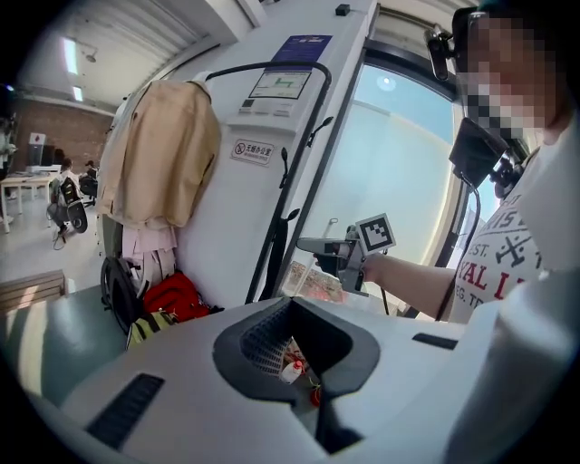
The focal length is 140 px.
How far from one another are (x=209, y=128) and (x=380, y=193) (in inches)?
43.42

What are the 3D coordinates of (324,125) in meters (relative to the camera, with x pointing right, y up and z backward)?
(0.098, 0.305, -0.328)

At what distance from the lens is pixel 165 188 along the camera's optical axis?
539mm

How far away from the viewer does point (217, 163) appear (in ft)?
2.309

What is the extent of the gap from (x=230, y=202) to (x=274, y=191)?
26.2cm

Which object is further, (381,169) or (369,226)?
(381,169)

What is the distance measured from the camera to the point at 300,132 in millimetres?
532

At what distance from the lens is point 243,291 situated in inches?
28.04

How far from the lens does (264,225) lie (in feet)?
2.118

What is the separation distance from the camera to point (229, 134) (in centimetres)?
67.2

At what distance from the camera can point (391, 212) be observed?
784 millimetres

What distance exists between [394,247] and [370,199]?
36.9 cm

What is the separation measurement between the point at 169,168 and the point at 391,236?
2.956ft

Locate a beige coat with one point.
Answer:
(164, 155)

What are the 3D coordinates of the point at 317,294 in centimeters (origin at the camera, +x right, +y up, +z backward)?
(22.9, -53.1, -109.4)

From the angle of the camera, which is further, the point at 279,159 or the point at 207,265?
the point at 207,265

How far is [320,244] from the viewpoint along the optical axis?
0.276m

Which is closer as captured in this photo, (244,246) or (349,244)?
(349,244)
